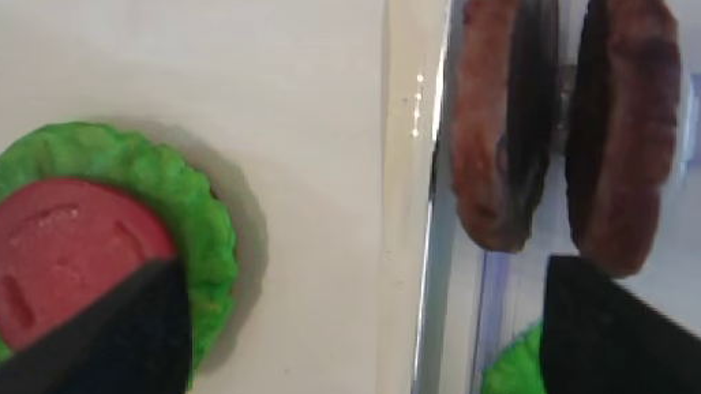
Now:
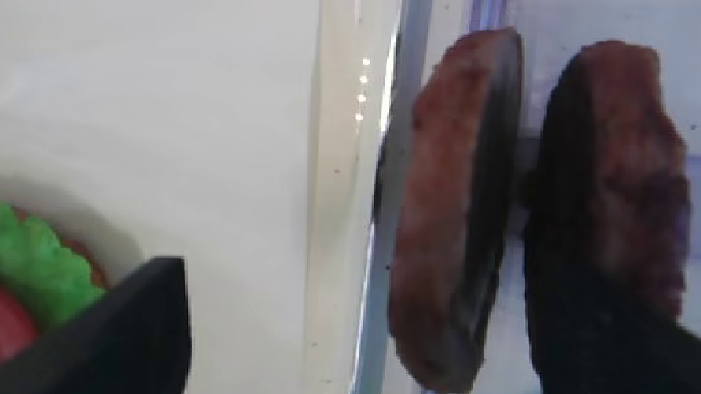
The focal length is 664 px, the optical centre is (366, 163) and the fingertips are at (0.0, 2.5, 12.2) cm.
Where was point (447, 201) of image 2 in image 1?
[491, 71]
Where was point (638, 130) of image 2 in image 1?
[640, 13]
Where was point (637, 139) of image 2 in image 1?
[638, 19]
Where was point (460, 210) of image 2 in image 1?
[501, 77]
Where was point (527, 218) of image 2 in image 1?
[567, 135]
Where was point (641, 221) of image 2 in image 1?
[640, 74]
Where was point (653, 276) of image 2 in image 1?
[652, 115]
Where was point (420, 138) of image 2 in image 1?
[470, 29]
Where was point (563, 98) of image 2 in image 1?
[590, 17]
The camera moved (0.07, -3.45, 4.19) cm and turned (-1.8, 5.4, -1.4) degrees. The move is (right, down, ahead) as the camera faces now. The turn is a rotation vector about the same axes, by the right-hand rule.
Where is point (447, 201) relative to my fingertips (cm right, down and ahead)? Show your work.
In image 1: (491, 71)
Lens distortion: small
Corrected for the turn = (491, 71) rotated by (1.8, -5.4, 1.4) degrees = (430, 53)
Parallax in y = 53 − 201 = -148 px
Pixels from centre = 53 − 163 = -110 px
Depth = (focal length × move down − pixels from centre × move ahead) ÷ parallax = (664 × (-3.45) − (-110) × 4.19) ÷ (-148) = (-2290.8 − (-460.9)) ÷ (-148) = -1829.9 ÷ (-148) = 12.4 cm
Right of the camera = (x − centre x) × depth ÷ focal length = (447 − 366) × 12.4 ÷ 664 = 1.5 cm
Down from the camera = (y − centre y) × depth ÷ focal length = (201 − 163) × 12.4 ÷ 664 = 0.7 cm
Offset = (right, down, depth) − fingertips = (1.5, 0.7, 12.4) − (0.0, 2.5, 12.2) = (1.5, -1.8, 0.2) cm
Between the fingers? maybe
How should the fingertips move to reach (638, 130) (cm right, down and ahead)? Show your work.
In image 1: (640, 13)
Lens distortion: small
Corrected for the turn = (640, 13) rotated by (1.8, -5.4, 1.4) degrees = (575, 2)
Parallax in y = 2 − 130 = -128 px
Pixels from centre = 2 − 163 = -161 px
Depth = (focal length × move down − pixels from centre × move ahead) ÷ parallax = (664 × (-3.45) − (-161) × 4.19) ÷ (-128) = (-2290.8 − (-674.59)) ÷ (-128) = -1616.21 ÷ (-128) = 12.6 cm
Right of the camera = (x − centre x) × depth ÷ focal length = (638 − 366) × 12.6 ÷ 664 = 5.2 cm
Down from the camera = (y − centre y) × depth ÷ focal length = (130 − 163) × 12.6 ÷ 664 = -0.6 cm
Offset = (right, down, depth) − fingertips = (5.2, -0.6, 12.6) − (0.0, 2.5, 12.2) = (5.2, -3.1, 0.4) cm
Between the fingers? no
